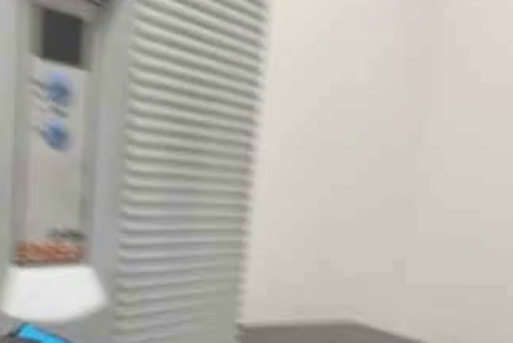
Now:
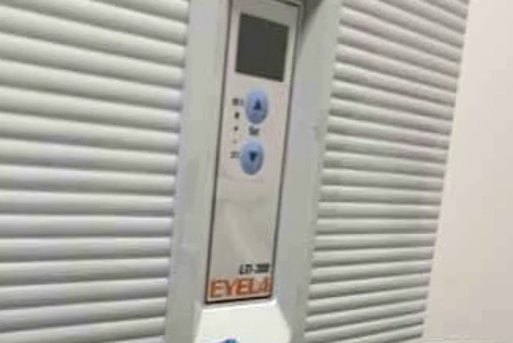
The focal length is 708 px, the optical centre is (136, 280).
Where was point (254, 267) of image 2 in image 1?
[65, 234]
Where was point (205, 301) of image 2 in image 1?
[18, 263]
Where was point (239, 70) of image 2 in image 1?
[40, 56]
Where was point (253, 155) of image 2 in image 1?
[59, 134]
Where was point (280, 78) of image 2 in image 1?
[80, 65]
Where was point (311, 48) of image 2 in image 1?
[110, 40]
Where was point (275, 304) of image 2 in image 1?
[88, 268]
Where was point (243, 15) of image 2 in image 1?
[41, 6]
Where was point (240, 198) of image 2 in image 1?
[48, 171]
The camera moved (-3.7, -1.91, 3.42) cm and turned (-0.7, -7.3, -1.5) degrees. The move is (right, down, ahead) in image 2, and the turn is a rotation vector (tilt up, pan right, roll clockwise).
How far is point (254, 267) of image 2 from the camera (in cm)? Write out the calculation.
Same point in image 1: (65, 234)
Lens distortion: small
With the camera's turn undone = (65, 234) rotated by (0.7, 7.3, 1.5) degrees = (157, 225)
Parallax in x = 157 - 254 = -97 px
Pixels from centre = 157 - 136 = 21 px
Depth = (focal length * move right - pixels from centre * move ahead) / parallax = (708 * (-3.7) - 21 * 3.42) / (-97) = (-2619.6 - 71.82) / (-97) = -2691.42 / (-97) = 27.7 cm
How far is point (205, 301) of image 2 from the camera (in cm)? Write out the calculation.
Same point in image 1: (18, 263)
Lens distortion: small
With the camera's turn undone = (18, 263) rotated by (0.7, 7.3, 1.5) degrees = (110, 253)
Parallax in x = 110 - 205 = -95 px
Pixels from centre = 110 - 136 = -26 px
Depth = (focal length * move right - pixels from centre * move ahead) / parallax = (708 * (-3.7) - (-26) * 3.42) / (-95) = (-2619.6 - (-88.92)) / (-95) = -2530.68 / (-95) = 26.6 cm
